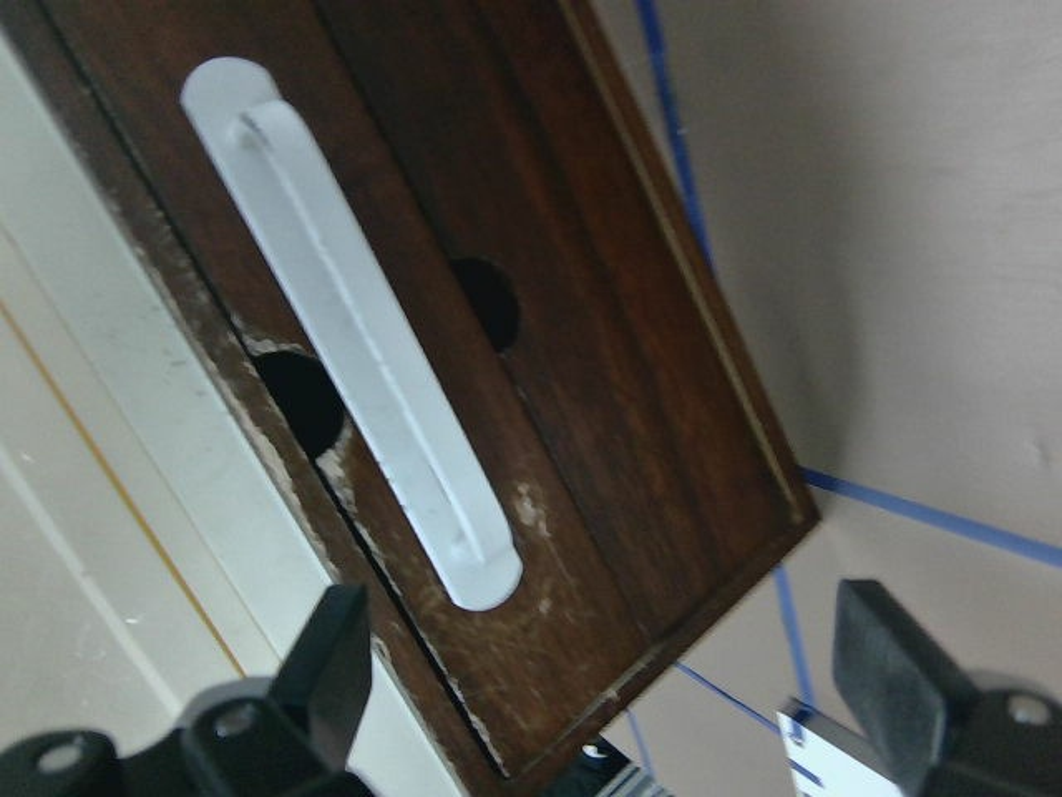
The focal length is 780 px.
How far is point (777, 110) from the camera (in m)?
0.283
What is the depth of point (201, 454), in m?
0.250
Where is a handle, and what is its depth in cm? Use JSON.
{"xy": [271, 165], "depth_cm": 23.1}
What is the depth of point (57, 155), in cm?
23.1
